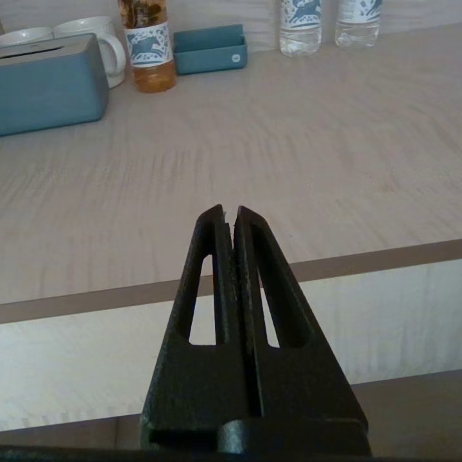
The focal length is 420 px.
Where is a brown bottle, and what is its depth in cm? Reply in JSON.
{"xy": [153, 23], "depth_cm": 54.9}
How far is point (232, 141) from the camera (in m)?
0.453
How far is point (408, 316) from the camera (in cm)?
30.8
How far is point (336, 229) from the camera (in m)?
0.313
